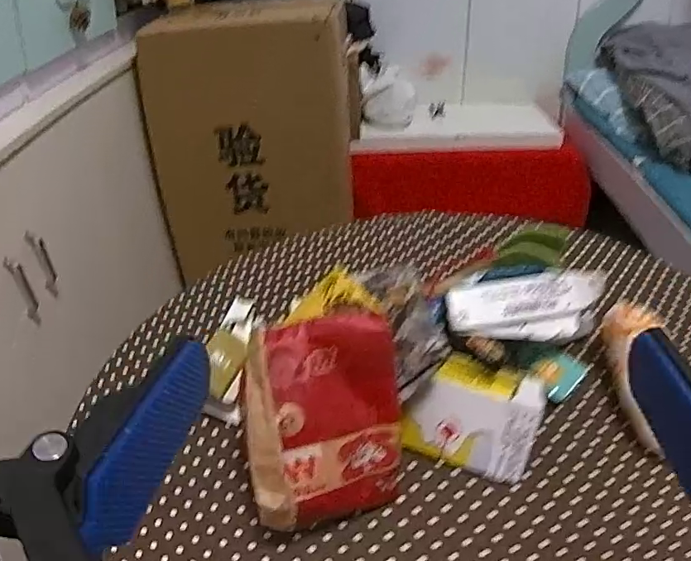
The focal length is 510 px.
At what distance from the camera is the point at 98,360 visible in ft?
2.951

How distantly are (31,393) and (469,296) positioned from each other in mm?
706

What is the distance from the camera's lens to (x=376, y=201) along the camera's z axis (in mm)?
1564

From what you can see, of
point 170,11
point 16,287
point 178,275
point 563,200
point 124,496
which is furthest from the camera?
point 563,200

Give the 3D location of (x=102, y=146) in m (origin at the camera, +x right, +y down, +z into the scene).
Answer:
(-0.491, -0.242, 0.906)

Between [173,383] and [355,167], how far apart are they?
1436 millimetres

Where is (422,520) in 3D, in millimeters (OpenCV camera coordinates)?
(40, 144, 277)

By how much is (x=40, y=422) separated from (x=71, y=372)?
128mm

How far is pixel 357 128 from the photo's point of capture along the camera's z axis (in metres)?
1.513

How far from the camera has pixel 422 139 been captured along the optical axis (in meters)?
1.499

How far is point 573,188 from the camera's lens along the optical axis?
59.78 inches

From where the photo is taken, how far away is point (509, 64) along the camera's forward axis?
1.618m

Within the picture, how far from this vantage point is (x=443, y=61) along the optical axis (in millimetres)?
1631

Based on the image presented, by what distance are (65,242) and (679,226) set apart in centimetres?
129.7

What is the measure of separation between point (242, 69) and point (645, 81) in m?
1.142

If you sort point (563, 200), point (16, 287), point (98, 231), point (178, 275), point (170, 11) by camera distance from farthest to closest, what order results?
point (563, 200)
point (178, 275)
point (170, 11)
point (98, 231)
point (16, 287)

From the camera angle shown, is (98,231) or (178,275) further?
(178,275)

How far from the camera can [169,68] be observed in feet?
3.193

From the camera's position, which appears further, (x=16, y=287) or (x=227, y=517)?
(x=16, y=287)

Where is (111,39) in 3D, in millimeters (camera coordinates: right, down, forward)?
(-587, -545, 1035)

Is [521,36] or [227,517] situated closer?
[227,517]

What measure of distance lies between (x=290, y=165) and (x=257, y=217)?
0.520 feet

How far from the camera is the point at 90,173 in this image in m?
0.870
